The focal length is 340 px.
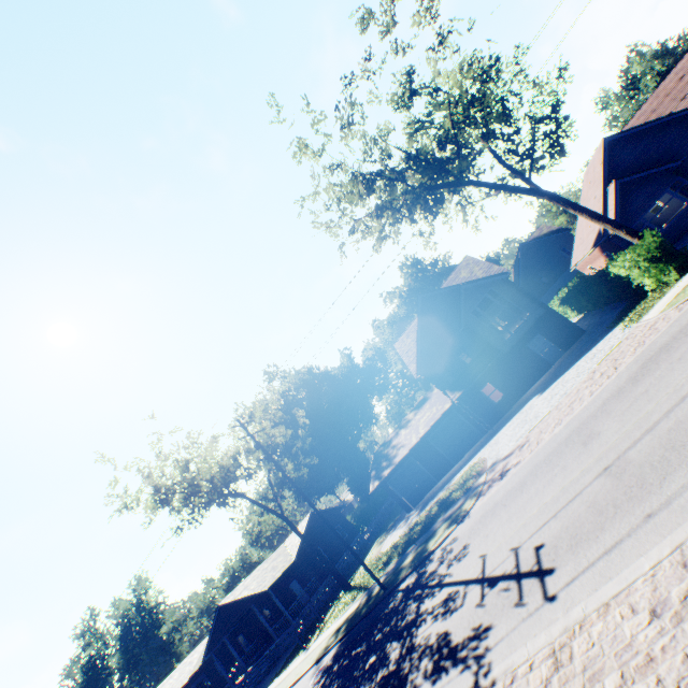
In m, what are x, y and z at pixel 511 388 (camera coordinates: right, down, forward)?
(12.92, 3.45, 26.58)

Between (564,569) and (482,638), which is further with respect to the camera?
(482,638)

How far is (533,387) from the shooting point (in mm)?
25156

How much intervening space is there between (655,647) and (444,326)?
25.1m

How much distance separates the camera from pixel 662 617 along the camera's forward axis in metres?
4.65

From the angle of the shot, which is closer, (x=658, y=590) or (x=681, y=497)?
(x=658, y=590)

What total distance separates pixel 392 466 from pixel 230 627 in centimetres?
2105

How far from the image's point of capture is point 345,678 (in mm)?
12883

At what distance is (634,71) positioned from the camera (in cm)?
6888

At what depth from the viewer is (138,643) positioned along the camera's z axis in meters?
79.6

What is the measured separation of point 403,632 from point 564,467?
7.72m

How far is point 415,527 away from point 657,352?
1719cm

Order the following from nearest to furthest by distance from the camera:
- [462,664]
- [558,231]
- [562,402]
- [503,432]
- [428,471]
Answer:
[462,664] → [562,402] → [503,432] → [428,471] → [558,231]

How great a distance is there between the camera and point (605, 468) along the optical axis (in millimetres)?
8781

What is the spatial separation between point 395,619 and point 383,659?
197 cm

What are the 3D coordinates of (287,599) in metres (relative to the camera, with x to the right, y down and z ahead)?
(-5.67, 25.63, 34.53)

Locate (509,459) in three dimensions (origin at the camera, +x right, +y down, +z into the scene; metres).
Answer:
(7.82, 5.48, 16.31)

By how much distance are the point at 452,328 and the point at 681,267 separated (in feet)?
47.8

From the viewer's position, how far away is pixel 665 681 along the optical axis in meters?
4.06

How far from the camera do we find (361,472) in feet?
189

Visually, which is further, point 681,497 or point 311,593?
point 311,593

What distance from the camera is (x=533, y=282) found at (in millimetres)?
53281

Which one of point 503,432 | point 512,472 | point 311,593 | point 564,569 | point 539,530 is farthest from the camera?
point 311,593
